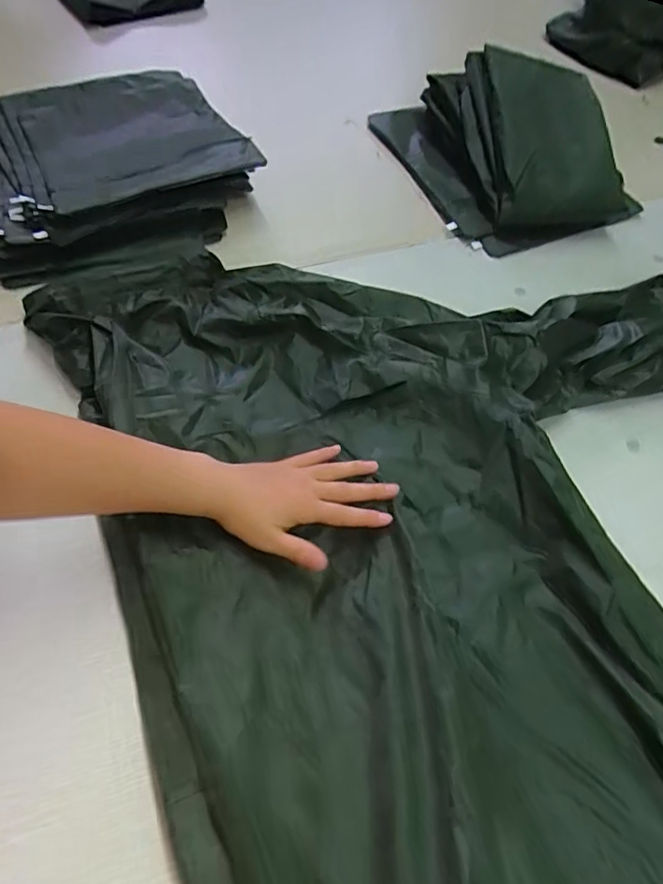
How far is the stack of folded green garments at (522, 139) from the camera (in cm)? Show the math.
Edge pixels: (467, 53), (560, 238)
True size: about 30.4 cm
Size in pixels = sqrt((560 - 467)^2 + (238 - 53)^2) = 207 px
Focal length: about 520 px
Depth = focal length * true size / size in pixels = 520 * 30.4 / 207 = 76.4 cm
